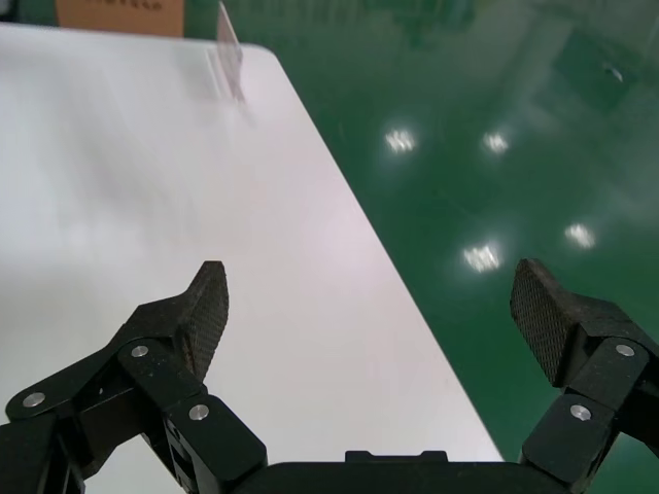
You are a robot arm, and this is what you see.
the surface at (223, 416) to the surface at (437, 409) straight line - 44.8 centimeters
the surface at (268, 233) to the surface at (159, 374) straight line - 52.2 centimeters
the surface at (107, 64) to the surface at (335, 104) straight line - 142.1 centimeters
